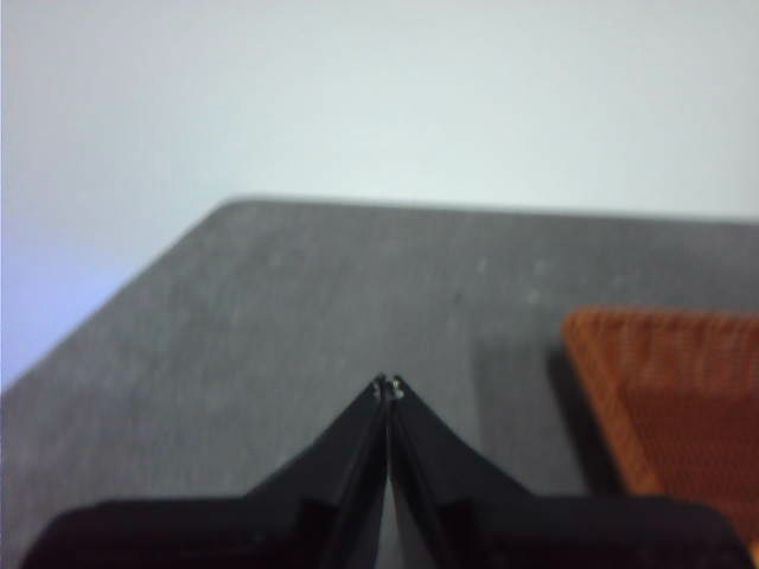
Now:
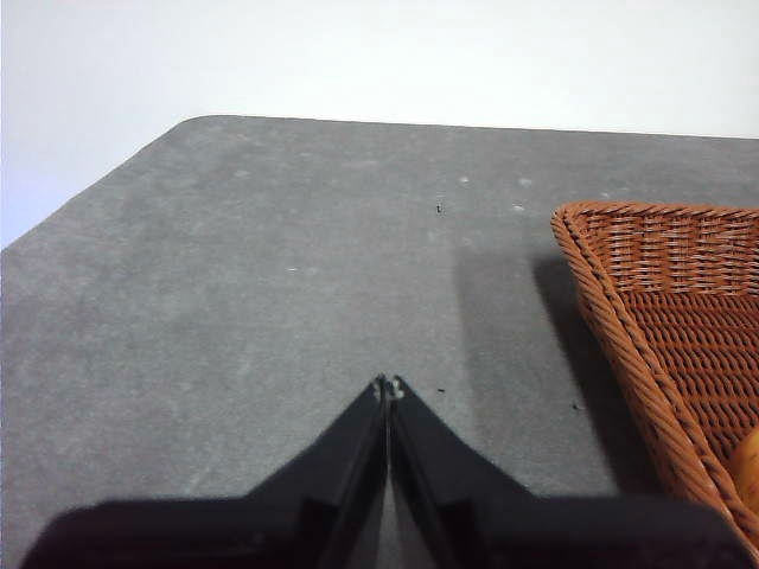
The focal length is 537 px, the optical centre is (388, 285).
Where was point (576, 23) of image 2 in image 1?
[587, 118]
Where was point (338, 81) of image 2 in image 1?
[365, 168]
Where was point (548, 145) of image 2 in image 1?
[561, 229]
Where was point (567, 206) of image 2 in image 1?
[578, 311]
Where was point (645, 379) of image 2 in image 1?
hidden
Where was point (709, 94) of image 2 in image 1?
[716, 181]
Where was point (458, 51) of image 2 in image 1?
[476, 143]
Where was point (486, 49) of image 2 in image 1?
[502, 141]
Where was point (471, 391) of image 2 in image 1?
hidden
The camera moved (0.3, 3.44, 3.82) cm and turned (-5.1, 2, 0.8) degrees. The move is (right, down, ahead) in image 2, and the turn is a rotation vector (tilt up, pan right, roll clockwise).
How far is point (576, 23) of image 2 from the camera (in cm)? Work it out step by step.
Match in image 1: (587, 118)
Lens distortion: small
Without the rotation = (587, 118) rotated by (5.1, -2, -0.8) degrees = (569, 64)
Disparity in y = 64 - 23 = 41 px
Pixels from centre = 64 - 285 = -221 px
Depth = (focal length · move down - pixels from centre · move ahead) / disparity = (537 · 3.44 - (-221) · 3.82) / 41 = (1847.28 - (-844.22)) / 41 = 2691.5 / 41 = 65.6 cm
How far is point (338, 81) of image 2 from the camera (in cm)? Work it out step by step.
Match in image 1: (365, 168)
Lens distortion: small
Without the rotation = (365, 168) rotated by (5.1, -2, -0.8) degrees = (343, 117)
Disparity in y = 117 - 81 = 36 px
Pixels from centre = 117 - 285 = -168 px
Depth = (focal length · move down - pixels from centre · move ahead) / disparity = (537 · 3.44 - (-168) · 3.82) / 36 = (1847.28 - (-641.76)) / 36 = 2489.04 / 36 = 69.1 cm
